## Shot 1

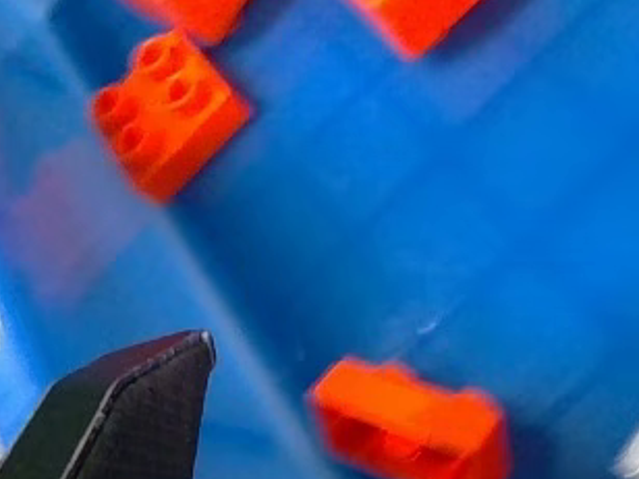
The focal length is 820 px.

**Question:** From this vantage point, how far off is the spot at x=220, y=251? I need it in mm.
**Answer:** Maybe 180 millimetres.

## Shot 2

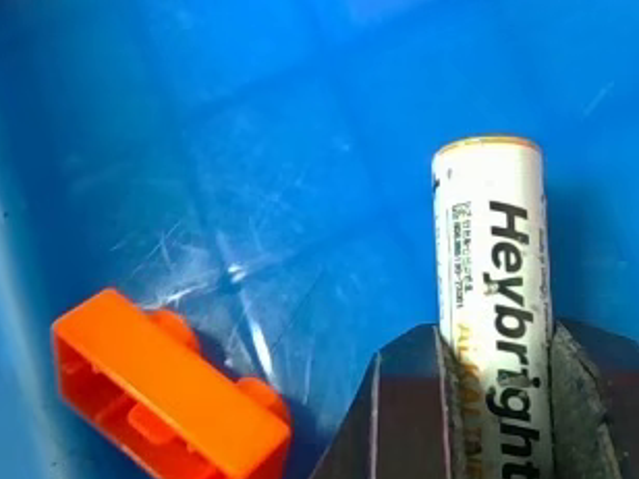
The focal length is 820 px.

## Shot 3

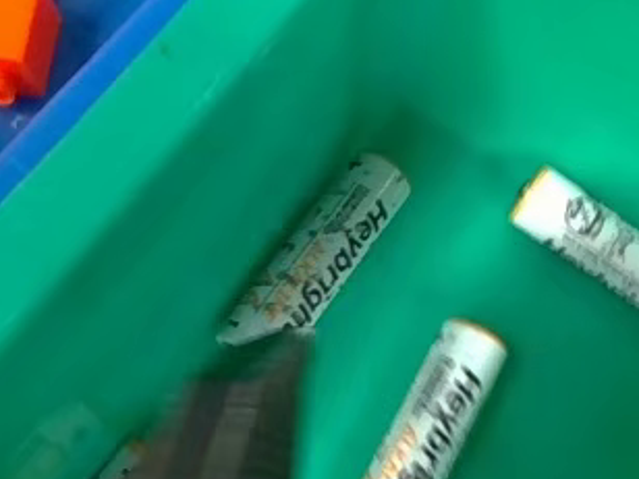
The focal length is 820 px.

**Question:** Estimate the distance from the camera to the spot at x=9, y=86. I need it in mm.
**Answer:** Somewhere near 174 millimetres.

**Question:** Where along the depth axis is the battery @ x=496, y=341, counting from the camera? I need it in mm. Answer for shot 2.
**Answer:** I'd say 92 millimetres.

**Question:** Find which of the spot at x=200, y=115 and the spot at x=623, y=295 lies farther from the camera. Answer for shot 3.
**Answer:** The spot at x=623, y=295 lies farther out.

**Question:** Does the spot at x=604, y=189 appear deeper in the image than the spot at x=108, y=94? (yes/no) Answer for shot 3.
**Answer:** Yes

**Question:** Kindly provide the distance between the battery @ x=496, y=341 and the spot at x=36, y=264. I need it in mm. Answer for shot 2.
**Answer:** It comes to 68 millimetres.

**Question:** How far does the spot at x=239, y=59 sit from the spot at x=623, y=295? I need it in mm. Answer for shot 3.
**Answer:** Around 110 millimetres, point to point.

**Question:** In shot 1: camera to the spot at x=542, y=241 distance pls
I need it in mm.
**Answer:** That's 145 millimetres.

